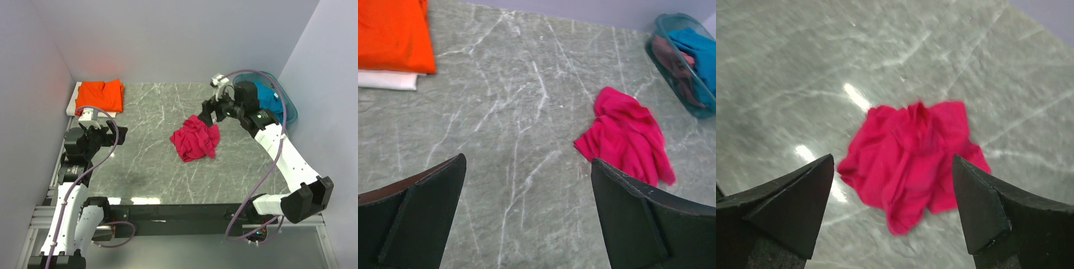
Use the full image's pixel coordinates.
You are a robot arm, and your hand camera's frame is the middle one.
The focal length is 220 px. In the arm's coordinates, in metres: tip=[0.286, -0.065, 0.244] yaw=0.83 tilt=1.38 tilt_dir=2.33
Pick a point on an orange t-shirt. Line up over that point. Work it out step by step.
Orange t-shirt: at (392, 34)
Going straight down, the gripper lands at: (483, 211)
Offset right in the picture ~ -0.192 m
Offset up in the picture ~ 0.261 m
Picture right, in the arm's axes = (cos(yaw), sin(yaw)) = (cos(0.83), sin(0.83)) = (0.675, 0.738)
Picture up, in the arm's axes = (-sin(yaw), cos(yaw)) = (-0.738, 0.675)
Move = offset right * picture right + offset up * picture up = -0.192 * (0.675, 0.738) + 0.261 * (-0.738, 0.675) = (-0.322, 0.034) m
Goal = tip + move = (0.286, -0.065) + (-0.322, 0.034) = (-0.036, -0.031) m
Length of the move = sqrt((-0.322)**2 + 0.034**2) = 0.324 m
Lined up before moving (within 0.02 m)? 0.324 >= 0.02, so no
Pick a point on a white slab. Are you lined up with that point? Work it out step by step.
White slab: at (386, 80)
Going straight down, the gripper lands at: (483, 211)
Offset right in the picture ~ -0.188 m
Offset up in the picture ~ 0.194 m
Picture right, in the arm's axes = (cos(yaw), sin(yaw)) = (cos(0.83), sin(0.83)) = (0.675, 0.738)
Picture up, in the arm's axes = (-sin(yaw), cos(yaw)) = (-0.738, 0.675)
Move = offset right * picture right + offset up * picture up = -0.188 * (0.675, 0.738) + 0.194 * (-0.738, 0.675) = (-0.270, -0.008) m
Goal = tip + move = (0.286, -0.065) + (-0.270, -0.008) = (0.016, -0.073) m
Length of the move = sqrt((-0.270)**2 + (-0.008)**2) = 0.270 m
Lined up (within 0.02 m)? 0.270 >= 0.02, so no
